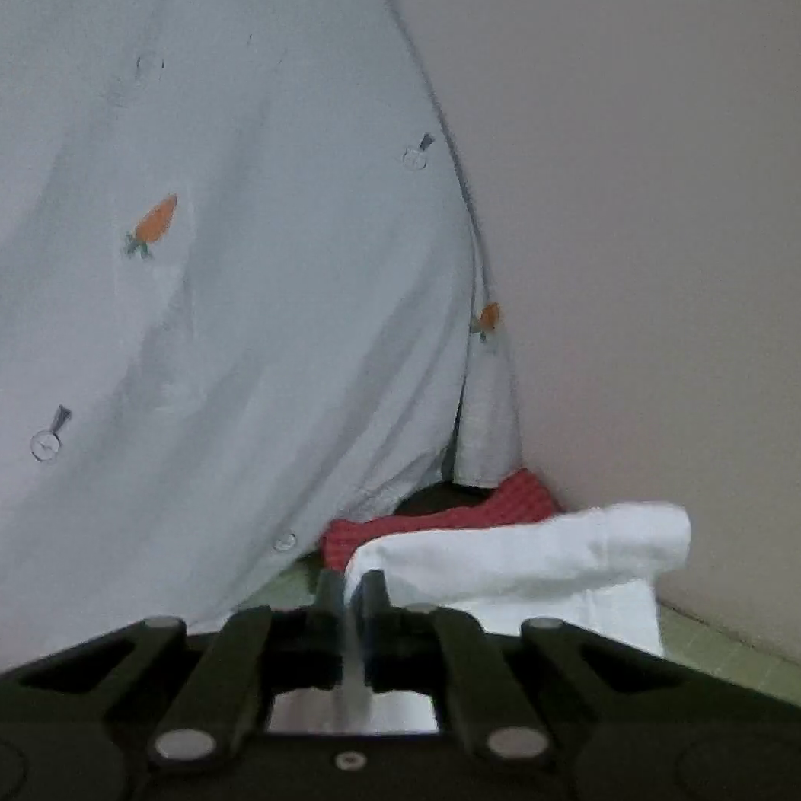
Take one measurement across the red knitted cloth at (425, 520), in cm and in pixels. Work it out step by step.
Physical size ≈ 26.5 cm
Endpoints: (322, 546), (547, 490)
Size in the image = √((547 − 322)² + (546 − 490)²) = 232 px
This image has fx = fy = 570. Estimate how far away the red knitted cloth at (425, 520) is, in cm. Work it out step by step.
Distance from the camera = focal length × physical size / size in the image = 570 × 26.5 / 232 = 65.1 cm
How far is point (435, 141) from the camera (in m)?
0.56
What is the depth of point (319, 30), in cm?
47.5
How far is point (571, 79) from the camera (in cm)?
39.5
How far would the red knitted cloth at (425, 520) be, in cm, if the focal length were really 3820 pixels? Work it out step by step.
Distance from the camera = focal length × physical size / size in the image = 3820 × 26.5 / 232 = 436.3 cm
